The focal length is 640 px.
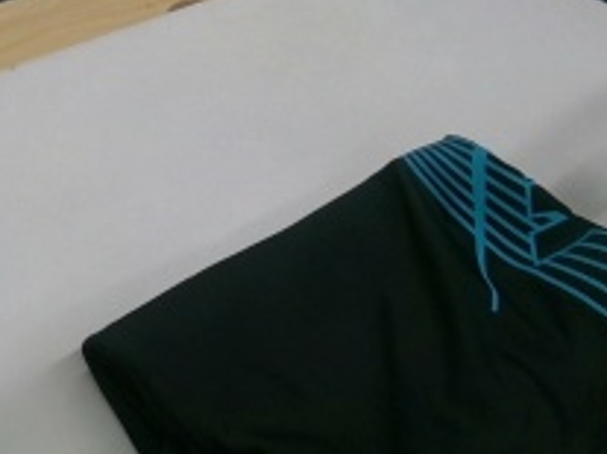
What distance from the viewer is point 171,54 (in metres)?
0.355

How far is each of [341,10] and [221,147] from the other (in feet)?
0.563

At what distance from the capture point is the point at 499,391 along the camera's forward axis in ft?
0.722

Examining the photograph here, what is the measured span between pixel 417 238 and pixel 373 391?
79 mm

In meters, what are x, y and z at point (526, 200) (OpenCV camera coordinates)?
(0.087, -0.010, 0.261)

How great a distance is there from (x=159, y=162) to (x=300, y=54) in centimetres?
13.1

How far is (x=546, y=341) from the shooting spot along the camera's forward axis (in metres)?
0.237

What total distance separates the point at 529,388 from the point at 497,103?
0.665ft

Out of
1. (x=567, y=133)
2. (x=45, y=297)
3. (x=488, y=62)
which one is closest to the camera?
(x=45, y=297)

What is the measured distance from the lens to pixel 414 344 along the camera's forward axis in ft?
0.751

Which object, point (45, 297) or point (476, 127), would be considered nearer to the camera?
point (45, 297)

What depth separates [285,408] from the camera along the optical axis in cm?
18.2

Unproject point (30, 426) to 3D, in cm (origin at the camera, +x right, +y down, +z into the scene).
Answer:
(-8.7, 6.4, 19.2)

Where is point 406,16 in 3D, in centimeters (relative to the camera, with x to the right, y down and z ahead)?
(6.7, -14.0, 43.5)

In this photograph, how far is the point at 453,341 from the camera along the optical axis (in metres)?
0.229

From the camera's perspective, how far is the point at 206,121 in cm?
31.8

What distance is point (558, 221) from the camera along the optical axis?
260 mm

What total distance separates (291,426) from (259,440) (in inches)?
0.44

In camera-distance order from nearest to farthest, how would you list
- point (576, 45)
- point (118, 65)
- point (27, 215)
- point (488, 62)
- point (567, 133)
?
point (27, 215)
point (118, 65)
point (567, 133)
point (488, 62)
point (576, 45)

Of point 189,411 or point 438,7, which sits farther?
point 438,7

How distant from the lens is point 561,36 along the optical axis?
1.486 ft

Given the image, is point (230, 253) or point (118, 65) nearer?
point (230, 253)

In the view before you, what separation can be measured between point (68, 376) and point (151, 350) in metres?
0.039
